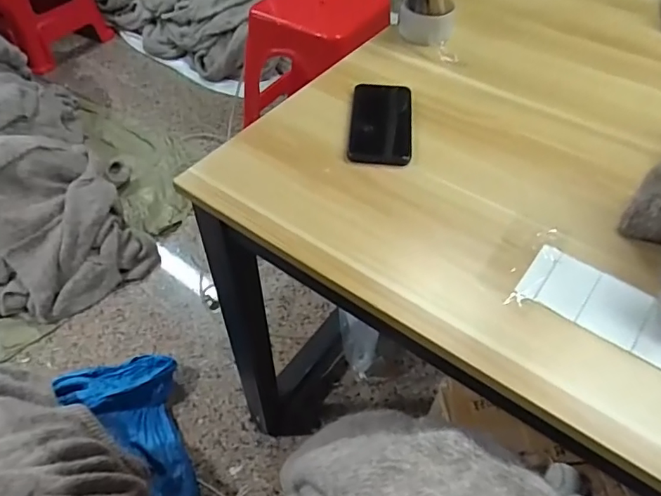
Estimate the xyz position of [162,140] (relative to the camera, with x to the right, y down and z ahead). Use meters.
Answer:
(-0.559, -0.359, 1.668)

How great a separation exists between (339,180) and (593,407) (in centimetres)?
33.9

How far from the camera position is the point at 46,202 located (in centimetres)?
128.2

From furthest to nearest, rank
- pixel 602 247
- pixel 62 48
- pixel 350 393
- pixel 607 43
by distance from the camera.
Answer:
1. pixel 62 48
2. pixel 350 393
3. pixel 607 43
4. pixel 602 247

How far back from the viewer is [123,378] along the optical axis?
113.6 centimetres

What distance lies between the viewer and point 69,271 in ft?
4.154

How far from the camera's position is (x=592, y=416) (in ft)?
1.393

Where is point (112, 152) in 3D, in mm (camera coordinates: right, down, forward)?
(-703, -309, 1611)

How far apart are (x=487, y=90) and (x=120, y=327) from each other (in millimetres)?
1010

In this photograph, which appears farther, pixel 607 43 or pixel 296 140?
pixel 607 43

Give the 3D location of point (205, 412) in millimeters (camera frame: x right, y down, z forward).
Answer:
(-280, 366, 1125)

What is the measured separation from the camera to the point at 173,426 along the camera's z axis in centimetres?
108.9

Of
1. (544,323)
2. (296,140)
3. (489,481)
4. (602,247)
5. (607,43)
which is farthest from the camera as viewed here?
(607,43)

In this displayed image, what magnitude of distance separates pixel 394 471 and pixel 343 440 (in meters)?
0.092

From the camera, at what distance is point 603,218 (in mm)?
578

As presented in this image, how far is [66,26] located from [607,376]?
2168mm

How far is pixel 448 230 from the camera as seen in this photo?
0.556m

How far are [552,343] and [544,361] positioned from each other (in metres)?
0.019

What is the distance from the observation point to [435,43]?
2.459ft

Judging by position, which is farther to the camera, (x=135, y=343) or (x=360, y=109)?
(x=135, y=343)

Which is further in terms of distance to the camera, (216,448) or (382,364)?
(382,364)

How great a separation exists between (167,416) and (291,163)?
2.457 ft

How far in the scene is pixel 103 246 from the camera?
130.1cm
